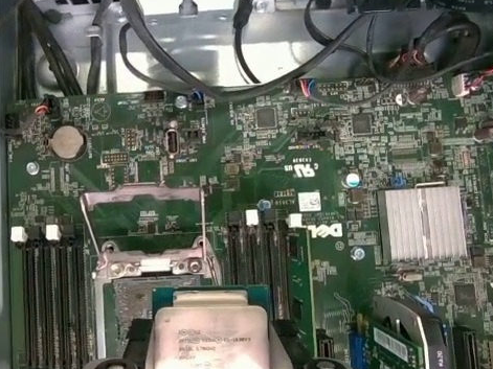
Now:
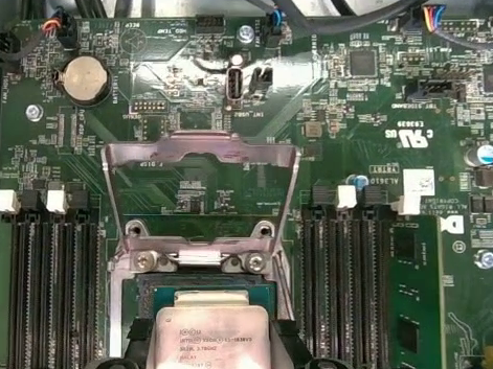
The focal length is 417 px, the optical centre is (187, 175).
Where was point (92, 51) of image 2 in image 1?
[72, 120]
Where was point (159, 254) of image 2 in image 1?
[127, 264]
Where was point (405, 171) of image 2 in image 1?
[299, 194]
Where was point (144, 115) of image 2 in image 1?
[112, 165]
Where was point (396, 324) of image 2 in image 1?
[292, 303]
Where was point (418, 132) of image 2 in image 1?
[307, 165]
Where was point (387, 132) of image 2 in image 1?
[286, 167]
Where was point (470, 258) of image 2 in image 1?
[347, 253]
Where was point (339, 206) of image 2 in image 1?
[248, 224]
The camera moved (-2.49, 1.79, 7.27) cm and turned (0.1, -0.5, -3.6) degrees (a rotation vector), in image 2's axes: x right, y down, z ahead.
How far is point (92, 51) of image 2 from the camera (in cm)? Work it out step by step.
Match in image 1: (72, 120)
Lens distortion: small
Without the rotation = (72, 120) rotated by (-0.1, 0.5, 3.6) degrees = (80, 114)
Disparity in y = 114 - 51 = 63 px
Pixels from centre = 114 - 175 = -61 px
Depth = (focal length · move down - pixels from centre · move ahead) / disparity = (417 · 1.79 - (-61) · 7.27) / 63 = (746.43 - (-443.47)) / 63 = 1189.9 / 63 = 18.9 cm
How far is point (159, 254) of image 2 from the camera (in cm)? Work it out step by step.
Match in image 1: (127, 264)
Lens distortion: small
Without the rotation = (127, 264) rotated by (-0.1, 0.5, 3.6) degrees = (125, 261)
Disparity in x = 125 - 159 = -34 px
Pixels from centre = 125 - 187 = -62 px
Depth = (focal length · move right - pixels from centre · move ahead) / disparity = (417 · (-2.49) - (-62) · 7.27) / (-34) = (-1038.33 - (-450.74)) / (-34) = -587.59 / (-34) = 17.3 cm
